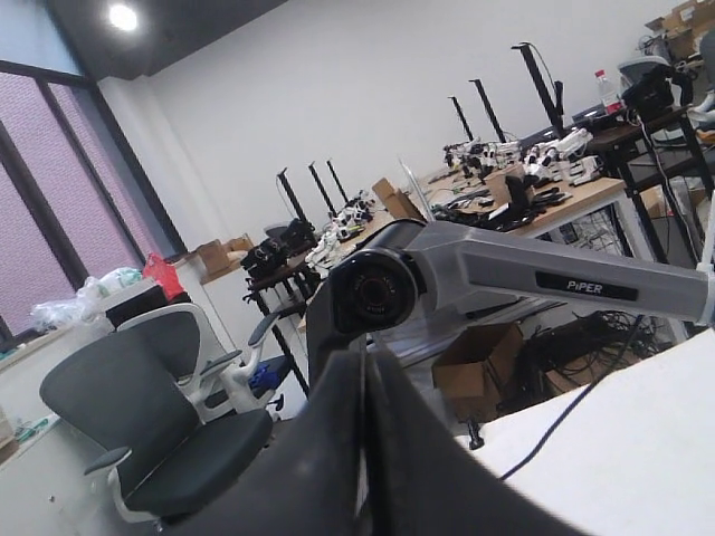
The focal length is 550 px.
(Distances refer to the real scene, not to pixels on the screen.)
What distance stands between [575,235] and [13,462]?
3.173 metres

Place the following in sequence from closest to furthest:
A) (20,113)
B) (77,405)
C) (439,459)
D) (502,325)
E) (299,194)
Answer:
1. (439,459)
2. (77,405)
3. (502,325)
4. (20,113)
5. (299,194)

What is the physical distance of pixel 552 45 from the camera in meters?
4.590

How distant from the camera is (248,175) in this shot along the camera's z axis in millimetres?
5293

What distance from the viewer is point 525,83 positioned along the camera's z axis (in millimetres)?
4685

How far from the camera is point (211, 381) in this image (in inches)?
99.17

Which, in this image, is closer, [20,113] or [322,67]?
[20,113]

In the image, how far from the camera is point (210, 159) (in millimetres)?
5347

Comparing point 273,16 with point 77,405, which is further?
point 273,16

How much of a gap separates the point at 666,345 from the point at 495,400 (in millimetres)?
654

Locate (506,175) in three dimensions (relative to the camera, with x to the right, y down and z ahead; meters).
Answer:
(0.546, -0.243, 2.015)

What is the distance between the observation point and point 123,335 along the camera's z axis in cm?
248.0

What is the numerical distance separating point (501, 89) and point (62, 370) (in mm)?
3957

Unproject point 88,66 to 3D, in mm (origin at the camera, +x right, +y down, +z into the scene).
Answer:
(-2399, -1558, 4889)

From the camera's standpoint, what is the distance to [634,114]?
1.970 metres

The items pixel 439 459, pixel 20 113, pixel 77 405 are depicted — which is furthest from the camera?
pixel 20 113

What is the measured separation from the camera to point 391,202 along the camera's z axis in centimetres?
234.4

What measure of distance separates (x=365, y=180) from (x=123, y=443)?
3.390 meters

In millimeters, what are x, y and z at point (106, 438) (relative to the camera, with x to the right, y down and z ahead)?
(-958, 748, 2091)

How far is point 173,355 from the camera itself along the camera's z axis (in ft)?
8.301

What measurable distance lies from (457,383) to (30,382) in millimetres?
1860

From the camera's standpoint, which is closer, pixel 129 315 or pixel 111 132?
pixel 129 315

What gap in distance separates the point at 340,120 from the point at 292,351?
9.047ft
